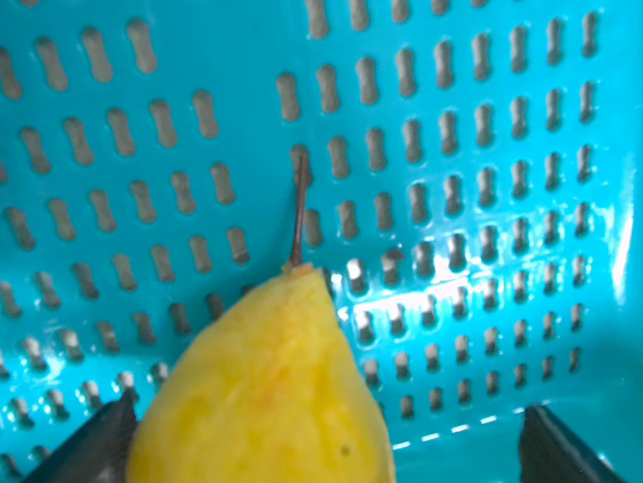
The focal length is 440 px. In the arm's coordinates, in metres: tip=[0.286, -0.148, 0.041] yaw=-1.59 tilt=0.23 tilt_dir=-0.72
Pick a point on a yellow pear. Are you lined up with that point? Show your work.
Yellow pear: at (261, 464)
Where the gripper would land: (322, 433)
Gap right in the image ≈ -0.012 m
Gap up in the image ≈ 0.008 m (as if seen from straight overhead; perspective puts the point's pixel below the landing spot)
Image right, in the arm's axes = (cos(yaw), sin(yaw)) = (cos(-1.59), sin(-1.59)) = (-0.019, -1.000)
Image up, in the arm's axes = (-sin(yaw), cos(yaw)) = (1.000, -0.019)
Move = gap right × image right + gap up × image up = -0.012 × (-0.019, -1.000) + 0.008 × (1.000, -0.019) = (0.008, 0.012) m
Goal = tip + move = (0.286, -0.148) + (0.008, 0.012) = (0.294, -0.136) m
Length of the move = √(0.008² + 0.012²) = 0.014 m
Lined up (within 0.02 m)? 0.014 < 0.02, so yes
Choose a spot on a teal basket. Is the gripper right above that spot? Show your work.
Teal basket: at (602, 35)
Where the gripper would land: (322, 433)
Gap right in the image ≈ 0.071 m
Gap up in the image ≈ 0.077 m
Image right, in the arm's axes = (cos(yaw), sin(yaw)) = (cos(-1.59), sin(-1.59)) = (-0.019, -1.000)
Image up, in the arm's axes = (-sin(yaw), cos(yaw)) = (1.000, -0.019)
Move = gap right × image right + gap up × image up = 0.071 × (-0.019, -1.000) + 0.077 × (1.000, -0.019) = (0.076, -0.072) m
Goal = tip + move = (0.286, -0.148) + (0.076, -0.072) = (0.362, -0.220) m
Length of the move = √(0.076² + (-0.072)²) = 0.105 m
Lined up (within 0.02 m)? 0.105 ≥ 0.02, so no
